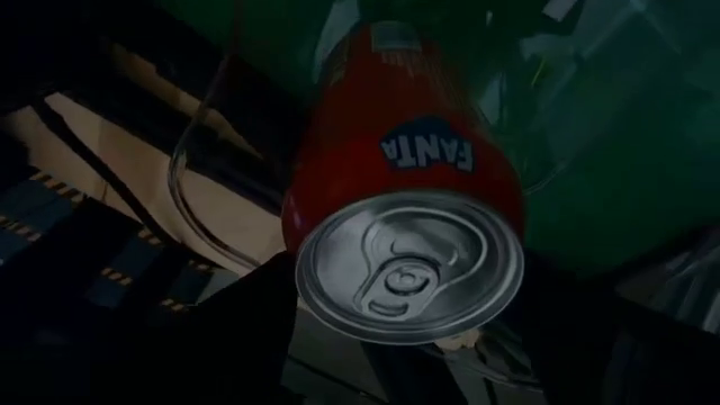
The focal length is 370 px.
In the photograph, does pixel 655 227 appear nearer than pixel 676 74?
No

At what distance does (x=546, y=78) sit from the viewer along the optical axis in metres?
0.178

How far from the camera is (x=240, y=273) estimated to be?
0.323 meters

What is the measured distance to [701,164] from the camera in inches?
7.55

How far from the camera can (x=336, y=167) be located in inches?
3.44

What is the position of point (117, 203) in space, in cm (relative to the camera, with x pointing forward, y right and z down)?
(29.3, -19.9, -0.2)

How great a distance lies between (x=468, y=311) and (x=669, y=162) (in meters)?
0.173

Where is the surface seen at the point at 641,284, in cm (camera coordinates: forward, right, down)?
(24.4, 18.9, 5.3)

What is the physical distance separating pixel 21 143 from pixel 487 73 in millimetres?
326

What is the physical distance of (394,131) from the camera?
8.8 cm

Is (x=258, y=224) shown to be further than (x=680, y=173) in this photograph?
Yes

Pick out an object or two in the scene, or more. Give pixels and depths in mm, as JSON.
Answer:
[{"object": "red can", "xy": [405, 214], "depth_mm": 84}]

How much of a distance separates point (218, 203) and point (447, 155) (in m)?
0.225

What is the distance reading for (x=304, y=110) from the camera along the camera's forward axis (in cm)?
21.0

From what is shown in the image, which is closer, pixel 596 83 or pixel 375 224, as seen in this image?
pixel 375 224

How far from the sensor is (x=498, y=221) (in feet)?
0.272

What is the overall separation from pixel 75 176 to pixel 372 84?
286 millimetres

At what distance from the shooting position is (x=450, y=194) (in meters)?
0.080
